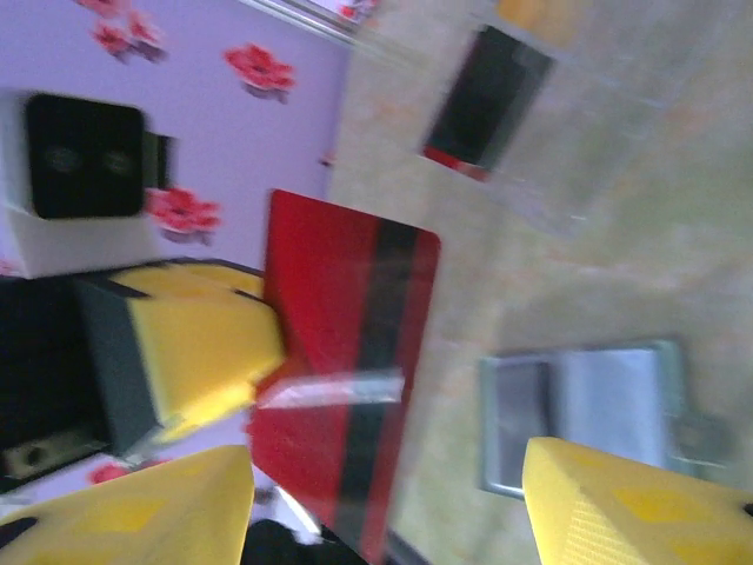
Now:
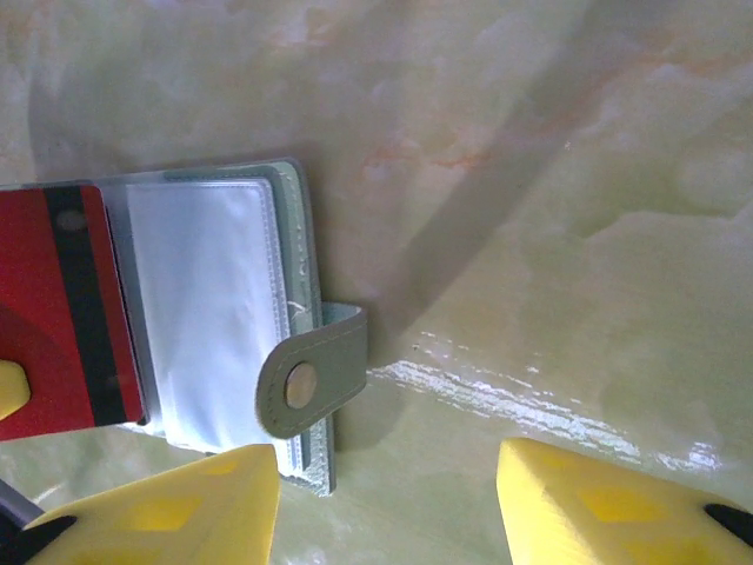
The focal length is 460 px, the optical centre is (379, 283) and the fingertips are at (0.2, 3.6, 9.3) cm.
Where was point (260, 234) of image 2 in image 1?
[650, 378]
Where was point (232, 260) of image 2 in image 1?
[630, 393]
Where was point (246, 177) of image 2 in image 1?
[641, 348]
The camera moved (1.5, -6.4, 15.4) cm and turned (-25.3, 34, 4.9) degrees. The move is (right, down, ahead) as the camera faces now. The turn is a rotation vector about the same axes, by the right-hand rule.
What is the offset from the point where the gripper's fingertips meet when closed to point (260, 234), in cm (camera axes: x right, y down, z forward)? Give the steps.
In image 1: (650, 378)
Lens distortion: small
Corrected for the turn = (650, 378) rotated by (25.3, -34, -4.9) degrees = (347, 157)
Shift in x = 347 - 260 = 87 px
Pixels from centre = 347 - 379 = -32 px
Depth = (focal length * move right - pixels from centre * move ahead) / shift = (460 * 1.5 - (-32) * 15.4) / 87 = (690 - (-492.8)) / 87 = 1182.8 / 87 = 13.6 cm
Right of the camera = (x - centre x) * depth / focal length = (260 - 379) * 13.6 / 460 = -3.5 cm
Down from the camera = (y - centre y) * depth / focal length = (234 - 283) * 13.6 / 460 = -1.4 cm
Offset = (right, down, depth) - fingertips = (-3.5, -1.4, 13.6) - (0.2, 3.6, 9.3) = (-3.7, -5.0, 4.3) cm
Between the fingers? no
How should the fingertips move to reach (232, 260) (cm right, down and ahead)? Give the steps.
In image 1: (630, 393)
Lens distortion: small
Corrected for the turn = (630, 393) rotated by (25.3, -34, -4.9) degrees = (331, 172)
Shift in x = 331 - 232 = 99 px
Pixels from centre = 331 - 379 = -48 px
Depth = (focal length * move right - pixels from centre * move ahead) / shift = (460 * 1.5 - (-48) * 15.4) / 99 = (690 - (-739.2)) / 99 = 1429.2 / 99 = 14.4 cm
Right of the camera = (x - centre x) * depth / focal length = (232 - 379) * 14.4 / 460 = -4.6 cm
Down from the camera = (y - centre y) * depth / focal length = (260 - 283) * 14.4 / 460 = -0.7 cm
Offset = (right, down, depth) - fingertips = (-4.6, -0.7, 14.4) - (0.2, 3.6, 9.3) = (-4.8, -4.3, 5.1) cm
Between the fingers? no
